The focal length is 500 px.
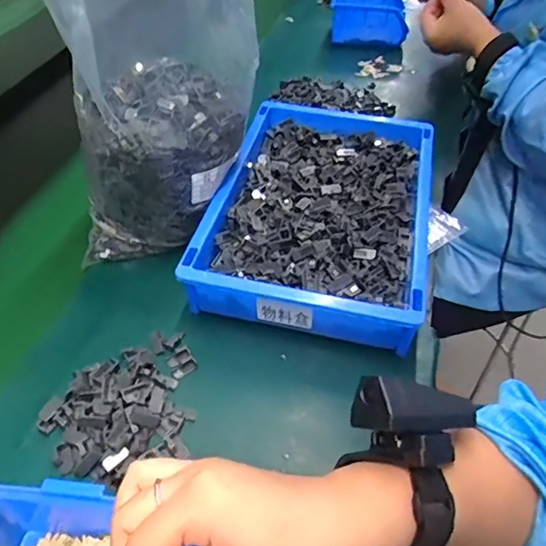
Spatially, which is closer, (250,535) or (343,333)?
(250,535)

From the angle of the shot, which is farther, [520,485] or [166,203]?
[166,203]

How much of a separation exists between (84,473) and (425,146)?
0.476 m

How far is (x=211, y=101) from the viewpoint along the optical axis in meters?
0.480

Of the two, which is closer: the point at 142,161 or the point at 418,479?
the point at 418,479

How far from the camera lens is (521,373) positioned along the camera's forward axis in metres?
1.637

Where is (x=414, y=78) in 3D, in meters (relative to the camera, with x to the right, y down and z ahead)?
(0.240, -0.329, 0.855)

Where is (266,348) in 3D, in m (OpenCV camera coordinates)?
(-0.006, 0.069, 0.458)

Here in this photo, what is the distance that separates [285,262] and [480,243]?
45.2 centimetres

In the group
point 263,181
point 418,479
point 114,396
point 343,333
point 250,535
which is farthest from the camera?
point 263,181

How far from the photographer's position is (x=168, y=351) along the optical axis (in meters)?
0.450

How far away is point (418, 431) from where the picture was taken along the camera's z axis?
0.270 m

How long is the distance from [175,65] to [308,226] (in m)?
0.212

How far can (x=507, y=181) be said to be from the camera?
70.6cm

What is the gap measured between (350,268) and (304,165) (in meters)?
0.162

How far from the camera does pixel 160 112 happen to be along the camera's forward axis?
466 millimetres

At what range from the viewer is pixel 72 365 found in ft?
1.503

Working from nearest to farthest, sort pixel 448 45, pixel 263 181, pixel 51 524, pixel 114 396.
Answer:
pixel 51 524 → pixel 114 396 → pixel 263 181 → pixel 448 45

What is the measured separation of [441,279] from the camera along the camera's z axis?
0.818 metres

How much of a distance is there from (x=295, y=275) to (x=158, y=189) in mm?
146

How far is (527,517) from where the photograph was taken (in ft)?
0.940

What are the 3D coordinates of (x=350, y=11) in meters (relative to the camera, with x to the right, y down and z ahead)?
(0.134, -0.453, 0.873)

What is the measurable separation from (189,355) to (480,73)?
0.545m
